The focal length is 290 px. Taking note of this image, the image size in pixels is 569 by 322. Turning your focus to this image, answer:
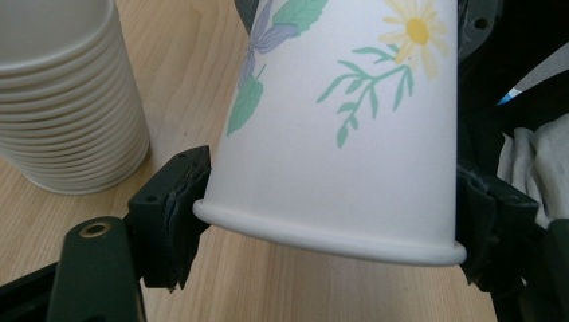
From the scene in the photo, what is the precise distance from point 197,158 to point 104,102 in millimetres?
75

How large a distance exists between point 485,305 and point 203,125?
22.6 cm

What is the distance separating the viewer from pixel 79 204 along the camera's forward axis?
165 mm

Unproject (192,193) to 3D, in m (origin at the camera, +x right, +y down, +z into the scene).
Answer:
(-0.024, 0.008, 0.075)

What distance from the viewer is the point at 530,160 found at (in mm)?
260

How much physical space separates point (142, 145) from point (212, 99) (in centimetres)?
6.6

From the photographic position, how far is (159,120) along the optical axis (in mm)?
204

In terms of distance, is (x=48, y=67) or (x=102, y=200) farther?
(x=102, y=200)

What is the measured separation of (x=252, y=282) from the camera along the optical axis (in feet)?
0.540

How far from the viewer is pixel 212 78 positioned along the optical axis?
23.4 cm

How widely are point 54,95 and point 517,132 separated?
0.370m

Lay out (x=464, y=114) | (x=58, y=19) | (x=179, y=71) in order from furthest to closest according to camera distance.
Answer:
(x=464, y=114) > (x=179, y=71) > (x=58, y=19)

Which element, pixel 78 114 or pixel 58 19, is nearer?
pixel 58 19

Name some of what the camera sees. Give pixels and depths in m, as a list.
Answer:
- cup (349, 134): 0.052 m

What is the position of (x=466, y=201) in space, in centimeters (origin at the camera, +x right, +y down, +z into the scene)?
(4.4, 1.0, 7.0)

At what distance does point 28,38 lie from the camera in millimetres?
91

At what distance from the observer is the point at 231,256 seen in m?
0.169

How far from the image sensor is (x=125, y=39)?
23.4cm
